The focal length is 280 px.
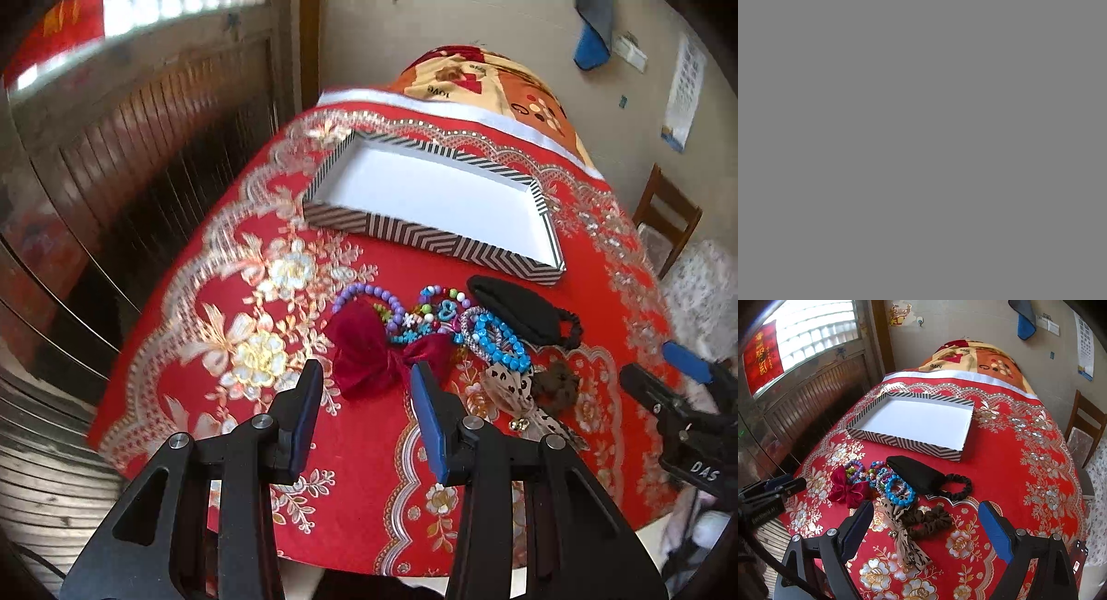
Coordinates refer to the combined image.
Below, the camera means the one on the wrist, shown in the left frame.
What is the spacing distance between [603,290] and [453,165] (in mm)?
321

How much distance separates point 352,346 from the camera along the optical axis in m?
0.228

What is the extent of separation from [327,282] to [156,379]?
0.671 ft

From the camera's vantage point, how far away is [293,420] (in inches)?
3.17

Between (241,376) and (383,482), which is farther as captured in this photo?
(241,376)

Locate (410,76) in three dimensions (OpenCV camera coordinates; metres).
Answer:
(0.114, -0.576, 0.553)

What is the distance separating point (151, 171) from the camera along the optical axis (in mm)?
314

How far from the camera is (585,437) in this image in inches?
8.22

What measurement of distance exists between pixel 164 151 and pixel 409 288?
1.423 ft

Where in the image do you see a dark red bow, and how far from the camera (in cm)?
(369, 355), 22.6 cm

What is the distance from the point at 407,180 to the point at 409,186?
1.6cm

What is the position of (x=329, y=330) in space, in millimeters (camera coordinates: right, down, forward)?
(-29, 23, 230)

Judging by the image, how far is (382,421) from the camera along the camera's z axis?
0.220m

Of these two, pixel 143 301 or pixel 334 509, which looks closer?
pixel 334 509

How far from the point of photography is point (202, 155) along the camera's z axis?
427 mm

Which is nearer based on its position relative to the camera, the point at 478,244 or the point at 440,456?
the point at 440,456

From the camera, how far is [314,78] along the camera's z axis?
0.687 meters

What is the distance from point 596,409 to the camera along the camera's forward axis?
0.225 meters
